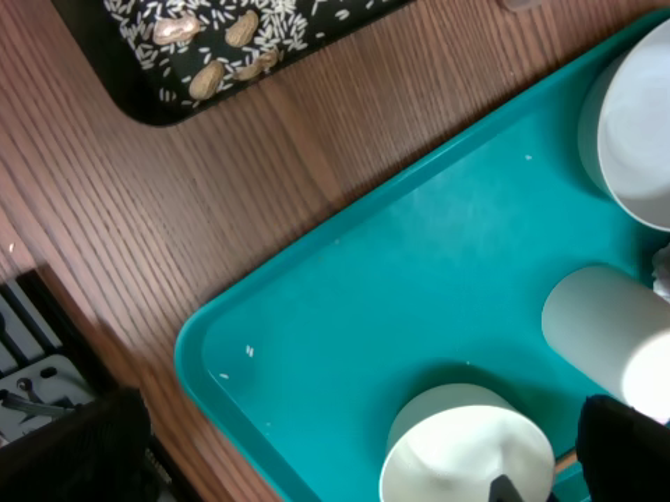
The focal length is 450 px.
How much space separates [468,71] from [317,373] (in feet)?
0.741

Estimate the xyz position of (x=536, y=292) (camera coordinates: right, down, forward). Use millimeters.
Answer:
(142, 29, 310)

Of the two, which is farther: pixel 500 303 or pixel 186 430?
pixel 186 430

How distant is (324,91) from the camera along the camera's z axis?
0.911 ft

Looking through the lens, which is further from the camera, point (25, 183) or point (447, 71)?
point (25, 183)

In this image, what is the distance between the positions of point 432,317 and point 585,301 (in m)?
0.100

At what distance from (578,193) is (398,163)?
12.3 centimetres

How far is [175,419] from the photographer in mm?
340

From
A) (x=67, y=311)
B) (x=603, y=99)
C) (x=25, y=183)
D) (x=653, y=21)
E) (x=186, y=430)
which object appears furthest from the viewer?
(x=186, y=430)

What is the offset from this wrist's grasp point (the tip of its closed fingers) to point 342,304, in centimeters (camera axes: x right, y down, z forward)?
(0.0, 0.3, 21.8)

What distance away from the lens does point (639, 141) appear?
277 mm

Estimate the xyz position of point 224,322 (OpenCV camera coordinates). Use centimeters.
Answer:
(-7.5, 4.9, 31.7)

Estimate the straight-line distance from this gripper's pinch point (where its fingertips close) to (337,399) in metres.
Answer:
0.250

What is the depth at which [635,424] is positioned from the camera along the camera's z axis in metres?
0.074

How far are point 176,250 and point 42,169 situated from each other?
93 mm

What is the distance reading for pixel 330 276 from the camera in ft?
1.008

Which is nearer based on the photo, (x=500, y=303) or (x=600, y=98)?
(x=600, y=98)

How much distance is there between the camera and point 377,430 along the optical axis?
1.116 feet

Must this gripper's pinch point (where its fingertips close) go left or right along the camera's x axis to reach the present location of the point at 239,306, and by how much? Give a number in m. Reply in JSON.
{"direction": "left", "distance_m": 0.070}

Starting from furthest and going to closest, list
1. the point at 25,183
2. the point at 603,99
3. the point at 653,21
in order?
the point at 25,183 > the point at 653,21 > the point at 603,99

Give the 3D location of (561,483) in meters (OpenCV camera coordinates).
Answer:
(0.185, 0.189, 0.354)

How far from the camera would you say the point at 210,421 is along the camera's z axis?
341mm

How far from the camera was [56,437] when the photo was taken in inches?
2.84

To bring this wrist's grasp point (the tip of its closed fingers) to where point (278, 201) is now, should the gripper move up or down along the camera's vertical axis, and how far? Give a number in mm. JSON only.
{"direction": "up", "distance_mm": 66}

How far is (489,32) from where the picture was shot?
0.878 ft

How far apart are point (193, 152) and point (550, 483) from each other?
321 mm

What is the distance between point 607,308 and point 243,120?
250 millimetres
